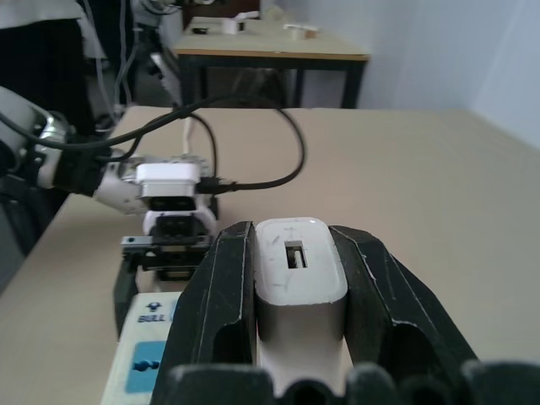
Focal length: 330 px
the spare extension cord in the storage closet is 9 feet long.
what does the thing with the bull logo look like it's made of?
it looks like it's made of hard plastic.
What distance is the white charger @ (299, 273) from the camera at?
Roughly 8.0 centimetres from the viewpoint.
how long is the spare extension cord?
9 feet
how far past the spot at (247, 236) is the spot at (144, 247), depth-wise
20.8 centimetres more distance.
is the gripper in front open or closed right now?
closed around a white charger
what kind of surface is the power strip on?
a light tan tabletop
